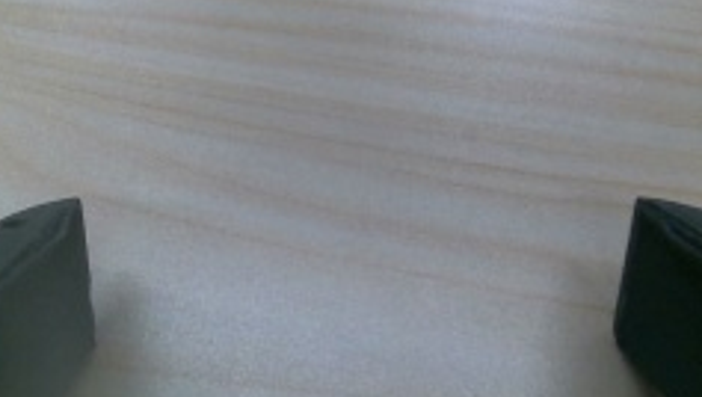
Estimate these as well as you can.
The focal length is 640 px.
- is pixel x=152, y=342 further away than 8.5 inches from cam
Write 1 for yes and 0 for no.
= 0
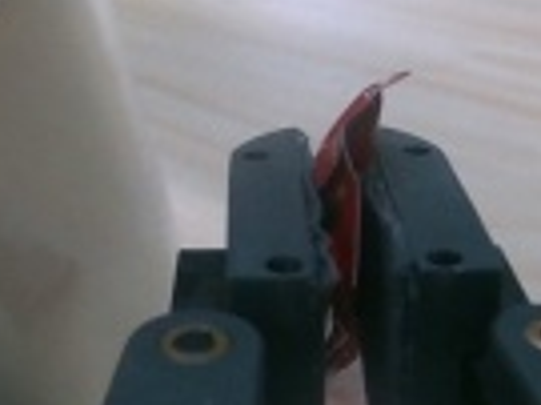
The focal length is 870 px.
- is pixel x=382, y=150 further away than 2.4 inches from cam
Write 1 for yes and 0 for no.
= 1
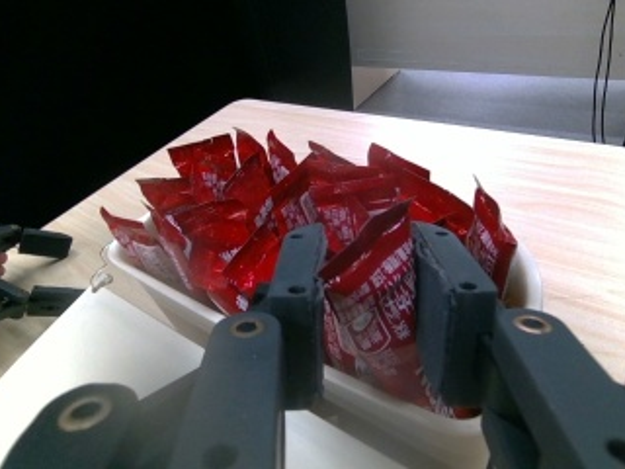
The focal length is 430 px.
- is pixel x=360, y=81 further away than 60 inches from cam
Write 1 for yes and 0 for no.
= 1
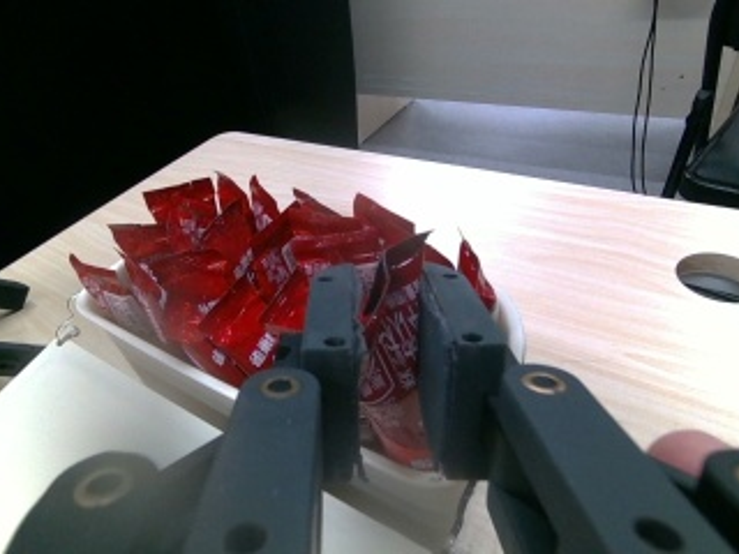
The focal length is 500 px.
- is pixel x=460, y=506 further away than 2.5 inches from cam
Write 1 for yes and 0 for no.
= 1
